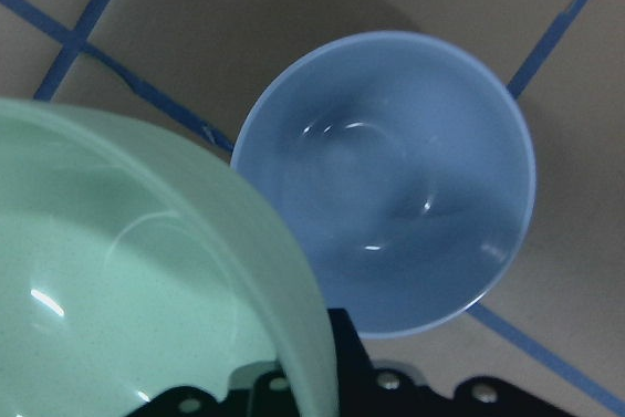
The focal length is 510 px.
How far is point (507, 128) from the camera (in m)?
0.25
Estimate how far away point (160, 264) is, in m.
0.19
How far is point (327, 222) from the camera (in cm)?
31.2
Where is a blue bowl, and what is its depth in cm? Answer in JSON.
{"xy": [387, 146], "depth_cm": 30.9}
